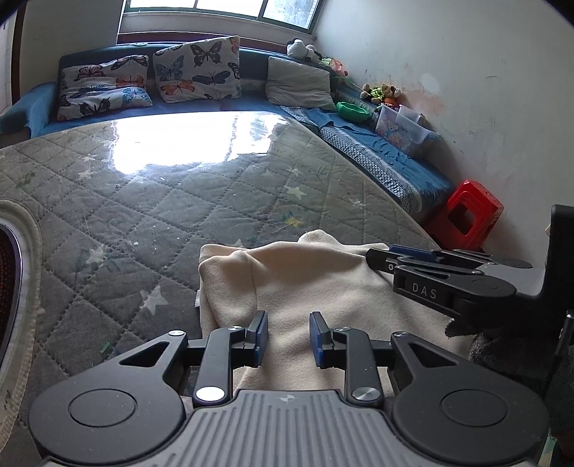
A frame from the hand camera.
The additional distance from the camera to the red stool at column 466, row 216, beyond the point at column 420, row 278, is 1251 mm.
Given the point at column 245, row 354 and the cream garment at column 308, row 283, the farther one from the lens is the cream garment at column 308, row 283.
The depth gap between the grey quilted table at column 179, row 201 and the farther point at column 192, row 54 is 1045 mm.
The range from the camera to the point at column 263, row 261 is 195 mm.
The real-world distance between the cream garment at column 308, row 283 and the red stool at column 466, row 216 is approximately 1659 mm.
